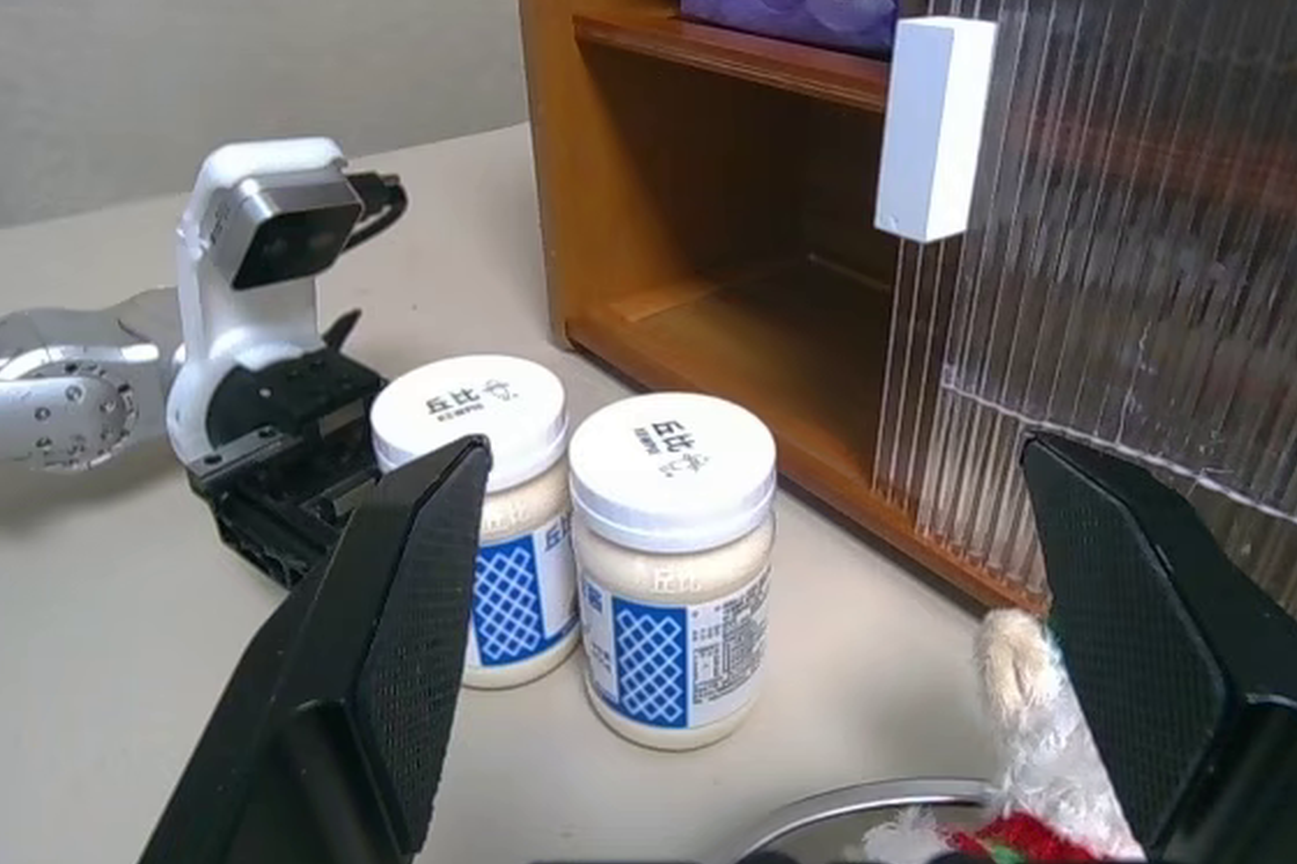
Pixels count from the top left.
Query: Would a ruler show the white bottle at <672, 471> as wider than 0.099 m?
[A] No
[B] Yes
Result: A
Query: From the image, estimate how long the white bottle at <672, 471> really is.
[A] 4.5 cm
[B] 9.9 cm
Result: B
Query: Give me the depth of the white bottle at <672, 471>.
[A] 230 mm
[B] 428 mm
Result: A
